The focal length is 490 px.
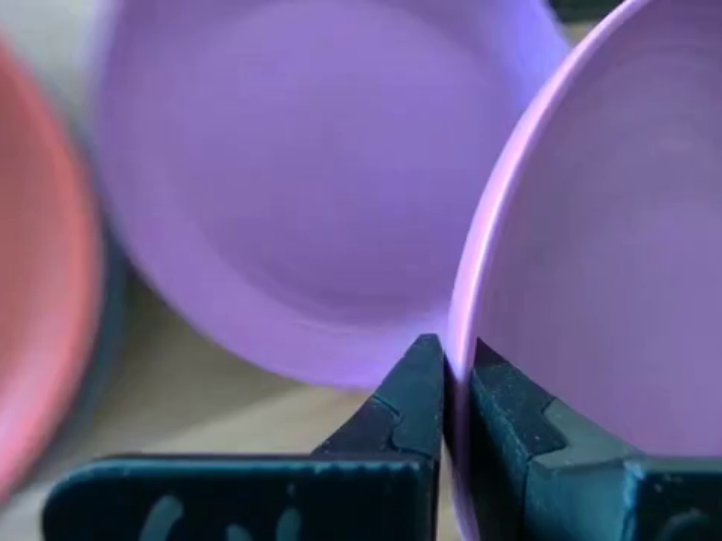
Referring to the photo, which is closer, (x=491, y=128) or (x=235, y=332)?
(x=235, y=332)

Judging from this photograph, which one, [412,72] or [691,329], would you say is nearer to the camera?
[691,329]

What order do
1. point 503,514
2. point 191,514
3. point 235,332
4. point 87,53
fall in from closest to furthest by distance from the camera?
point 191,514
point 503,514
point 235,332
point 87,53

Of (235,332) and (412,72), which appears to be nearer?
(235,332)

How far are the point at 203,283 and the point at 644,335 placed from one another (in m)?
0.144

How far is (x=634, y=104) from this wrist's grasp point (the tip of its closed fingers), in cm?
8.1

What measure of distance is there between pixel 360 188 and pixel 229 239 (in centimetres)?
5.5

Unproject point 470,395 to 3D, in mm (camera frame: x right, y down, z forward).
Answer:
(19, 22, 83)

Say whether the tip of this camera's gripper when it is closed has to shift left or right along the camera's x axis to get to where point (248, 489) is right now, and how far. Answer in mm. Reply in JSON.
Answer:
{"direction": "left", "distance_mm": 29}

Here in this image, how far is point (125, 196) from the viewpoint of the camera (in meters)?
0.165

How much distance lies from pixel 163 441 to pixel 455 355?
15.3 centimetres

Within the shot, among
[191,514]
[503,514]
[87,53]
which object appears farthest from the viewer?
[87,53]

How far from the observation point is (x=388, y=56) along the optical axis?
0.204 metres

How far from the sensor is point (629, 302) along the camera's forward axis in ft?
0.438

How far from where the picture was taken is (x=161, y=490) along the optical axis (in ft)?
0.118

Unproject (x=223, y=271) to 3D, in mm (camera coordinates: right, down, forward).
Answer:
(-48, 0, 178)

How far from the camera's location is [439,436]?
0.207ft

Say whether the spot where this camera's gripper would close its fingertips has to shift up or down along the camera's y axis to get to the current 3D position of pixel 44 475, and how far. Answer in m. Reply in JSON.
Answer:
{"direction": "down", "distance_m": 0.054}

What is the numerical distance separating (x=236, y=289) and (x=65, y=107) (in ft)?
0.318

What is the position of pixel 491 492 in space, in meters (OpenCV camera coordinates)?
(0.020, 0.034, 0.072)

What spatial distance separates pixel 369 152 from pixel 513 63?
0.079 metres

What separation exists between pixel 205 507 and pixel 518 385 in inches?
2.15

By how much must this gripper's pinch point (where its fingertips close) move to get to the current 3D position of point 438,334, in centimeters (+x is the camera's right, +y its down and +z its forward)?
(1.1, 0.6, 8.7)

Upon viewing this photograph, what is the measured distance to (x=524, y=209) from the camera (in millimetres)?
114

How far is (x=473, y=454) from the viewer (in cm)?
8.2

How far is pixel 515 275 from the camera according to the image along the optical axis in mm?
116

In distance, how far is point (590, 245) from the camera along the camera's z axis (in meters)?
0.125
